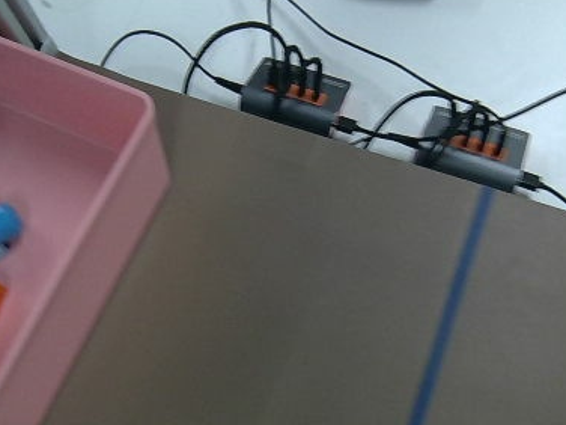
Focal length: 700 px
Find the real distance, not the image one, between the box at (x=69, y=293) and pixel (x=386, y=353). [centimeters]
=> 22
For this photo, is pixel (x=411, y=30) or the box at (x=69, y=293) closer to the camera?
=> box at (x=69, y=293)
How far does pixel (x=458, y=50) lie from the point of view of this shot in centimeters?
=> 71
am i right that pixel (x=386, y=353) is further from camera than pixel (x=238, y=98)
Reply YES or NO.
=> NO
Is pixel (x=235, y=18) located more distant from the camera compared to pixel (x=39, y=350)? Reply YES or NO.
=> YES
